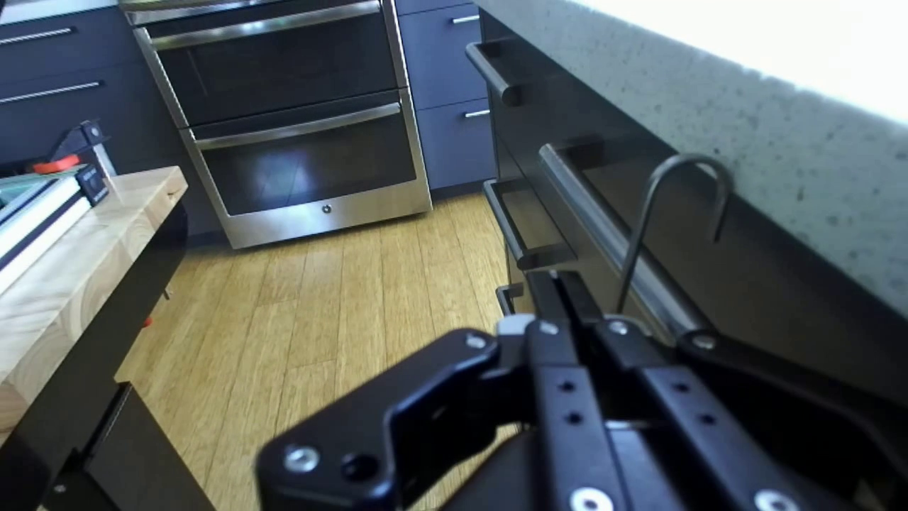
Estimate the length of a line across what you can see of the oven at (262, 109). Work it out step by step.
True size ≈ 71.1 cm
Edge pixels: (177, 125), (407, 82)
Size in pixels = √((407 − 177)² + (125 − 82)²) = 234 px
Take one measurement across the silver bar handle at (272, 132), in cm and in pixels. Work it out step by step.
True size ≈ 64.1 cm
Edge pixels: (198, 147), (400, 109)
Size in pixels = √((400 − 198)² + (147 − 109)²) = 206 px
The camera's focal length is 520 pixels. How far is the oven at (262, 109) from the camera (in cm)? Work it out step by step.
Distance = focal length × true size / size in pixels = 520 × 71.1 / 234 = 158.0 cm
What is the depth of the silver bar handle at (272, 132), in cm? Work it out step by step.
Distance = focal length × true size / size in pixels = 520 × 64.1 / 206 = 161.8 cm
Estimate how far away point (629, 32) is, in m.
0.199
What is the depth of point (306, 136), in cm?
166.3
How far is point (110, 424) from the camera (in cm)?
44.8
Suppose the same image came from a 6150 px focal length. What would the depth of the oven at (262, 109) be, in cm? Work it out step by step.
Distance = focal length × true size / size in pixels = 6150 × 71.1 / 234 = 1868.7 cm
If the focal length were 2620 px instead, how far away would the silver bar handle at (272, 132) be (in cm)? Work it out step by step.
Distance = focal length × true size / size in pixels = 2620 × 64.1 / 206 = 815.3 cm
